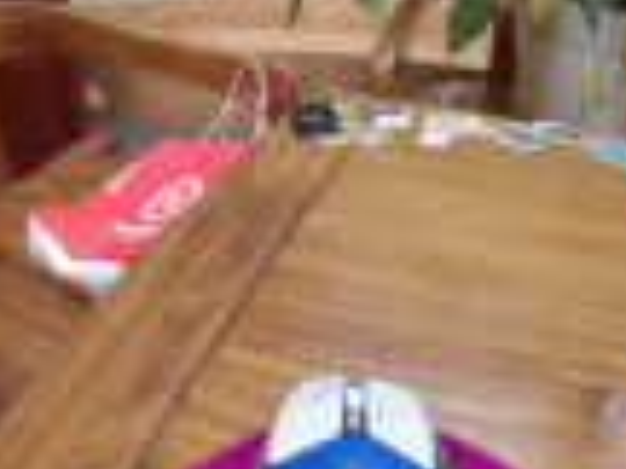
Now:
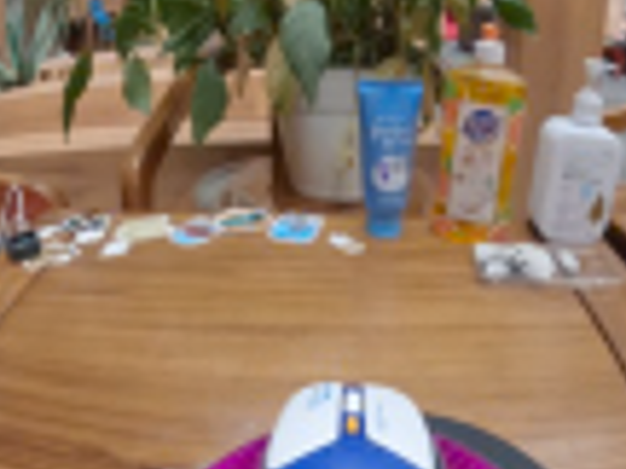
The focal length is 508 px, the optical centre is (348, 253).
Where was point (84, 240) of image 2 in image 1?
[388, 124]
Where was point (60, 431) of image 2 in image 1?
[464, 339]
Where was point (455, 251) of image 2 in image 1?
out of view
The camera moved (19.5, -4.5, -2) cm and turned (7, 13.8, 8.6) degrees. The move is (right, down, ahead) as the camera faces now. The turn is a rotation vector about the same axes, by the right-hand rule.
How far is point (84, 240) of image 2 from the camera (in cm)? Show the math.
Match in image 1: (388, 124)
Lens distortion: too large to triangulate
Estimated depth ≈ 49.8 cm
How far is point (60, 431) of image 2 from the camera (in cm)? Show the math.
Match in image 1: (464, 339)
Lens distortion: too large to triangulate
Estimated depth ≈ 27.8 cm
